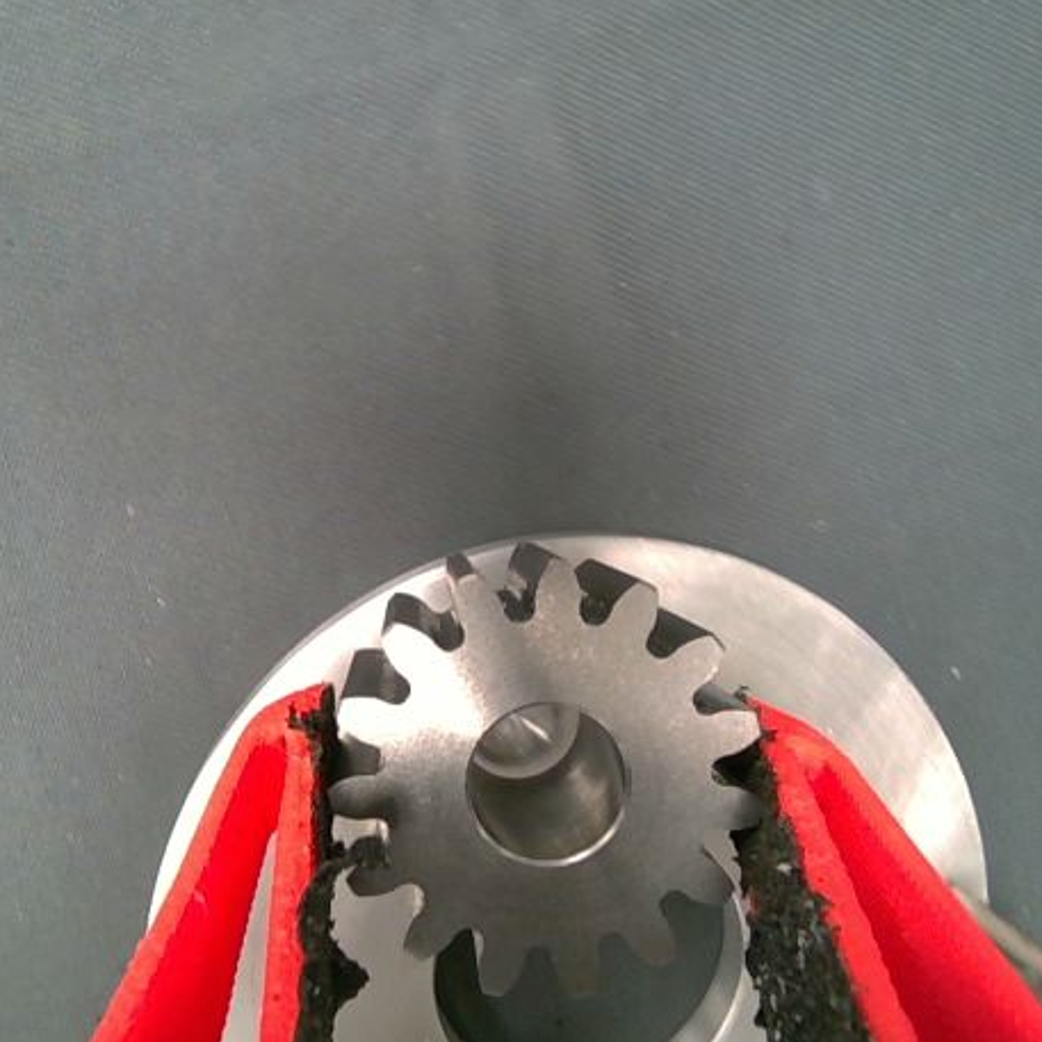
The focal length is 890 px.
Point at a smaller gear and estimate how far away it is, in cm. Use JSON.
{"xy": [539, 780], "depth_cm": 9.2}
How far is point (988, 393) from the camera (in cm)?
15.2
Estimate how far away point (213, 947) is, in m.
0.069
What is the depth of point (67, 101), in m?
0.130
